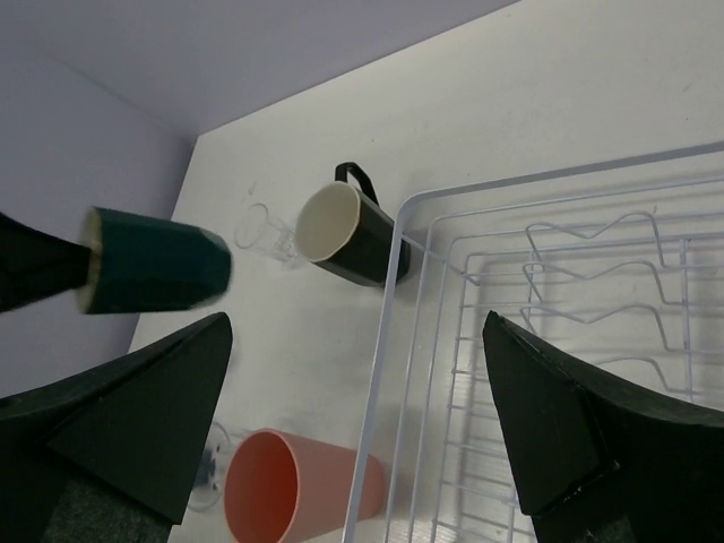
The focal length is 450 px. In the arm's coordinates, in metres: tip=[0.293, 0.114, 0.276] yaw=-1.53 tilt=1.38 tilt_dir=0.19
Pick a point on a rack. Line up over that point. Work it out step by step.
Rack: pixel (687, 306)
Spot straight below the gripper: (575, 416)
Error right in the image ~ 0.091 m
Error up in the image ~ 0.069 m
Image right, in the arm's axes = (cos(yaw), sin(yaw)) = (cos(-1.53), sin(-1.53)) = (0.041, -0.999)
Image up, in the arm's axes = (-sin(yaw), cos(yaw)) = (0.999, 0.041)
Move = error right * image right + error up * image up = 0.091 * (0.041, -0.999) + 0.069 * (0.999, 0.041) = (0.073, -0.088) m
Goal = tip + move = (0.293, 0.114) + (0.073, -0.088) = (0.366, 0.026) m
Length of the move = sqrt(0.073**2 + (-0.088)**2) = 0.114 m
Already lined up (within 0.02 m)? 0.114 >= 0.02, so no
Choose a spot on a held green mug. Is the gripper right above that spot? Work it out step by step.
Held green mug: pixel (153, 272)
Spot straight below the gripper: (575, 416)
Error right in the image ~ -0.246 m
Error up in the image ~ 0.105 m
Image right, in the arm's axes = (cos(yaw), sin(yaw)) = (cos(-1.53), sin(-1.53)) = (0.041, -0.999)
Image up, in the arm's axes = (-sin(yaw), cos(yaw)) = (0.999, 0.041)
Move = error right * image right + error up * image up = -0.246 * (0.041, -0.999) + 0.105 * (0.999, 0.041) = (0.095, 0.250) m
Goal = tip + move = (0.293, 0.114) + (0.095, 0.250) = (0.388, 0.364) m
Length of the move = sqrt(0.095**2 + 0.250**2) = 0.267 m
Lined up (within 0.02 m)? 0.267 >= 0.02, so no
